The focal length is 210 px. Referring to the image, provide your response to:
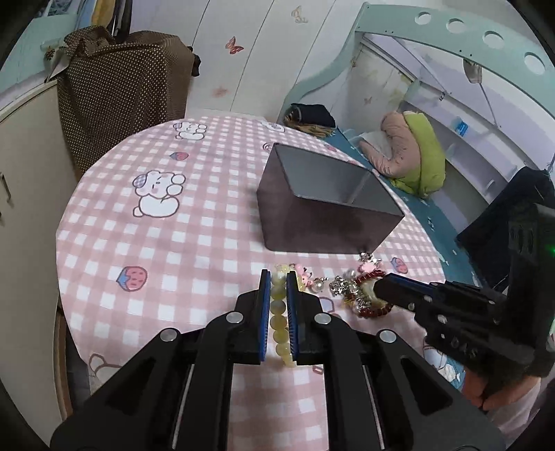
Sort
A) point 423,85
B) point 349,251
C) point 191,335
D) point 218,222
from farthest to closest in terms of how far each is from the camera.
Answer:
point 423,85 → point 349,251 → point 218,222 → point 191,335

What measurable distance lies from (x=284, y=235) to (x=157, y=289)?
0.117m

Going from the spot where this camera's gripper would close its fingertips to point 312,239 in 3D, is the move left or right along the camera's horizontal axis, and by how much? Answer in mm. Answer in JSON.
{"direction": "right", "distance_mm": 33}

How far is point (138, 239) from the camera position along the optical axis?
15.8 cm

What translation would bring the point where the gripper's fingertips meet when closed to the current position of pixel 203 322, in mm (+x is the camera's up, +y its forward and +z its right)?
(-36, 3, -52)

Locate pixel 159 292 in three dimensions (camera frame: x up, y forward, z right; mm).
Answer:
(-52, 135, -88)

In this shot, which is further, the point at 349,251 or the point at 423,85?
the point at 423,85

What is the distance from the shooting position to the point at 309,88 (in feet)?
4.464

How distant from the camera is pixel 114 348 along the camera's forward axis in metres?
0.091

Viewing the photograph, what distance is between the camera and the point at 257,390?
0.110 metres

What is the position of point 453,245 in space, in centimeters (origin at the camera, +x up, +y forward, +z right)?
(-14.9, 106.0, 117.3)

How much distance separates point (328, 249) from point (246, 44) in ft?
4.784

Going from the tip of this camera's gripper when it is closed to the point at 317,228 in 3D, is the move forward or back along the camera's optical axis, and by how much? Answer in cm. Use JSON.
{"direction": "forward", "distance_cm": 6.0}

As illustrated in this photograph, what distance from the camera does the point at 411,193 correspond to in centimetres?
132.2

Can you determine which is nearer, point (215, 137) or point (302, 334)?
point (302, 334)

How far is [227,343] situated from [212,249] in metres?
0.124

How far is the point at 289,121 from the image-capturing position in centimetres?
136.9

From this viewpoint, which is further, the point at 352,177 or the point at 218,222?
the point at 352,177

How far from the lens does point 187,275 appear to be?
155 millimetres

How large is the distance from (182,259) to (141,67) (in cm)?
70.2

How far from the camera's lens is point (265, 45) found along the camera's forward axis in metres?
1.053

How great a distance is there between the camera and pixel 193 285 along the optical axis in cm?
15.0

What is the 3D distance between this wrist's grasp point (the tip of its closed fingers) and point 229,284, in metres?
0.052

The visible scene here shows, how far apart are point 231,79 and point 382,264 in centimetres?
146.4

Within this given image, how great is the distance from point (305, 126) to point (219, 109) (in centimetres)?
62.6

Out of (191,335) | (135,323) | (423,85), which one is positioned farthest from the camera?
(423,85)

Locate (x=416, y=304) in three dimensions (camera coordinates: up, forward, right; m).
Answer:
(-0.059, 0.121, 0.100)
